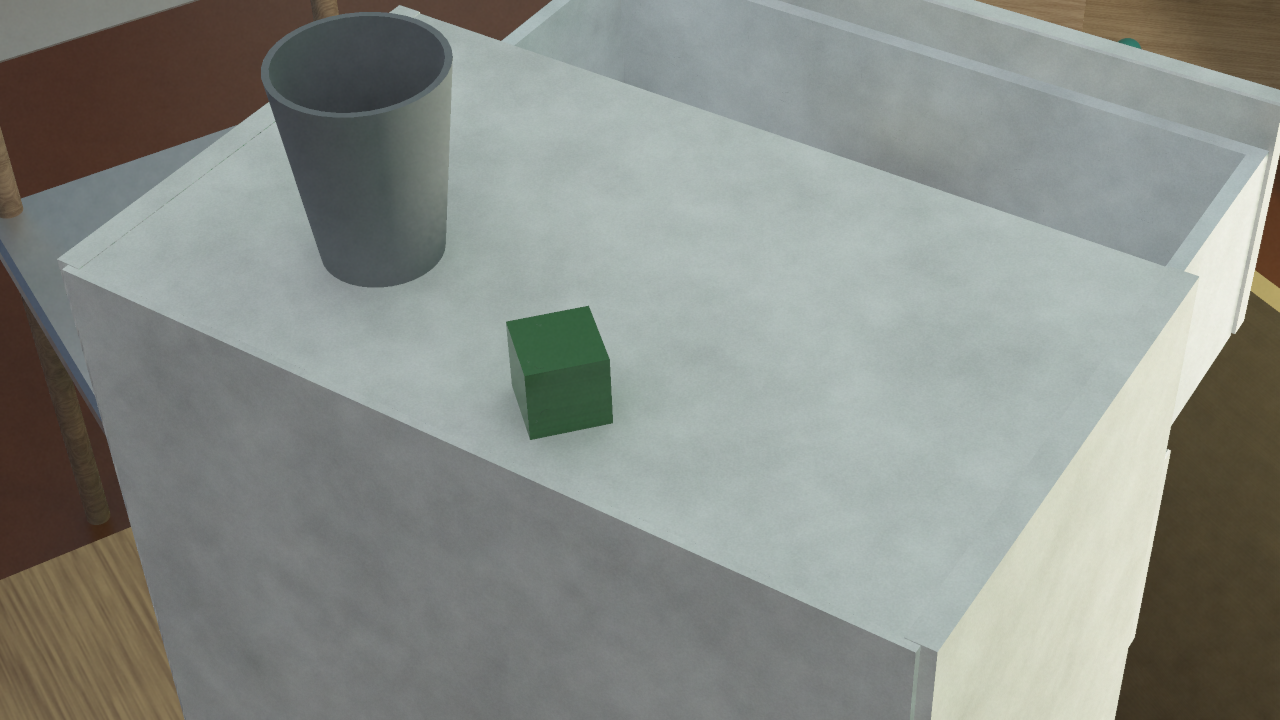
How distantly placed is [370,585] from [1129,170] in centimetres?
41.3

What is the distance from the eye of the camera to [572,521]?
0.737 meters

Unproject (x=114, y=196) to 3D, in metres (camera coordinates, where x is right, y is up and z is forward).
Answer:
(-0.557, 0.173, 2.179)

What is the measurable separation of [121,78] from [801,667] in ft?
8.785

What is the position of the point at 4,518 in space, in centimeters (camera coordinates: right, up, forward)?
(-76.4, -19.1, 247.1)

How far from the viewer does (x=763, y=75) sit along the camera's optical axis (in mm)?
1076

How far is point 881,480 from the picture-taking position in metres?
0.731

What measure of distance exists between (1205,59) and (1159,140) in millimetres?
2264

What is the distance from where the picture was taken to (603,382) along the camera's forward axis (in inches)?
29.27

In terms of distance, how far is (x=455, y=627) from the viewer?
0.827m

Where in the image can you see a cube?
(560, 372)

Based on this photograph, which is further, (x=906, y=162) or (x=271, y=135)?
(x=906, y=162)

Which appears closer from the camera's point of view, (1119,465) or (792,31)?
(1119,465)

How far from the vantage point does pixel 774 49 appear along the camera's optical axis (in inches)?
41.79

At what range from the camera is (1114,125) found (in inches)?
38.21

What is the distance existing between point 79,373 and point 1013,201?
1187mm

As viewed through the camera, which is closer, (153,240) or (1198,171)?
(153,240)

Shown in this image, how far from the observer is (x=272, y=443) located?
2.701 ft
